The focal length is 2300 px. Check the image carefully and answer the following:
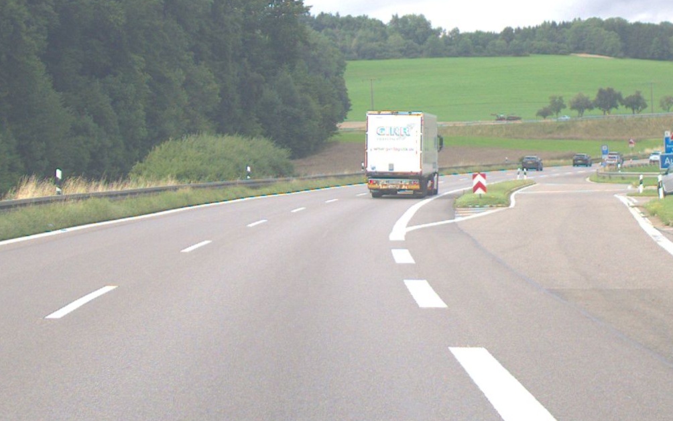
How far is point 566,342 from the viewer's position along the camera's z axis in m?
19.8

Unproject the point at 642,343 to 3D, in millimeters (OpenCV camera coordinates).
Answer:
(2607, 1128, 19613)

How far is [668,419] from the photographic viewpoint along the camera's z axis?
1393 cm

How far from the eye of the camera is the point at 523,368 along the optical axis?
17244 mm

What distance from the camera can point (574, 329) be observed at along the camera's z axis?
21.6 meters

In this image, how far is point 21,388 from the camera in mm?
15392

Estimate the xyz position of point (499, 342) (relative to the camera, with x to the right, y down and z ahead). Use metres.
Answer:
(1.39, 1.12, 19.61)

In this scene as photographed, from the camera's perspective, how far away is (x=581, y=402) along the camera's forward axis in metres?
14.8

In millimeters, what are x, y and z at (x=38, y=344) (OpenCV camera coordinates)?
(-2457, 1097, 18920)

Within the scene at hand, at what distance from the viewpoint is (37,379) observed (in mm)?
15998

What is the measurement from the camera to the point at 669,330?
70.5 feet

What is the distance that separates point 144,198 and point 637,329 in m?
47.2

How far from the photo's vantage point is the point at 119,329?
20835mm
